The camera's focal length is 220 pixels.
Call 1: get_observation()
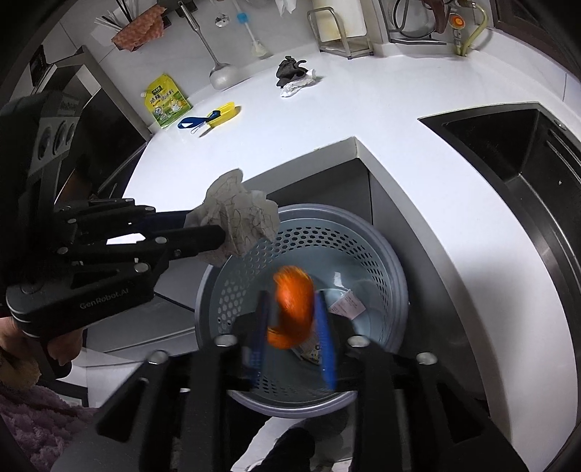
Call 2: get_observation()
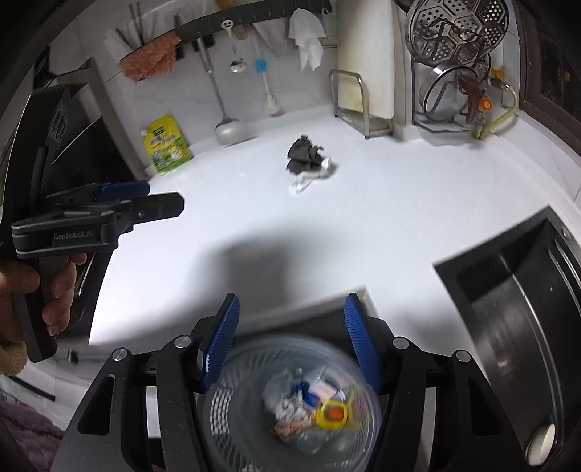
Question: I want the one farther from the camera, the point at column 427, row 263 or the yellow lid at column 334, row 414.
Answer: Of the pair the point at column 427, row 263 and the yellow lid at column 334, row 414, the one farther out is the yellow lid at column 334, row 414.

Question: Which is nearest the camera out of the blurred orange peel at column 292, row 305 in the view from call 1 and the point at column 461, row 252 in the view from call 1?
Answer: For the blurred orange peel at column 292, row 305 in the view from call 1 versus the point at column 461, row 252 in the view from call 1, closer to the camera is the blurred orange peel at column 292, row 305 in the view from call 1.

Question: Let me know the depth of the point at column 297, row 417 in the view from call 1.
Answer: The point at column 297, row 417 in the view from call 1 sits 17.7 cm from the camera.

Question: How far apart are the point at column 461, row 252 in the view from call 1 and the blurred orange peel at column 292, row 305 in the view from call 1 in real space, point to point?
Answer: distance from the point at column 461, row 252 in the view from call 1 to the blurred orange peel at column 292, row 305 in the view from call 1 is roughly 13.6 cm

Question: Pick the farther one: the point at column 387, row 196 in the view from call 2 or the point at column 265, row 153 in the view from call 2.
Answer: When the point at column 387, row 196 in the view from call 2 and the point at column 265, row 153 in the view from call 2 are compared by camera distance, the farther is the point at column 265, row 153 in the view from call 2.

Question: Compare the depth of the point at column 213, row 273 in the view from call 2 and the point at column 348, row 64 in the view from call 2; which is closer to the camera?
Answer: Looking at the point at column 213, row 273 in the view from call 2 and the point at column 348, row 64 in the view from call 2, the camera sits closer to the point at column 213, row 273 in the view from call 2.

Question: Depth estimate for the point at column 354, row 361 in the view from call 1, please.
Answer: The estimated depth of the point at column 354, row 361 in the view from call 1 from the camera is 6.9 cm.

